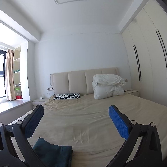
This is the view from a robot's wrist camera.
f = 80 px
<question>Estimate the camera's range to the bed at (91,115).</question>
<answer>2.7 ft</answer>
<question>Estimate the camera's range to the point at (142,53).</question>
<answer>4.7 ft</answer>
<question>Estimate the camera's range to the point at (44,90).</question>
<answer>7.8 ft</answer>
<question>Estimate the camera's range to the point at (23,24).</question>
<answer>3.9 ft</answer>
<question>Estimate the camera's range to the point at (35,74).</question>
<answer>7.8 ft</answer>
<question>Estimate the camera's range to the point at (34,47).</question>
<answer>7.5 ft</answer>
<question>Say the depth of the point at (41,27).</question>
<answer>6.2 ft</answer>
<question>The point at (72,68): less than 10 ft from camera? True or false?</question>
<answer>True</answer>
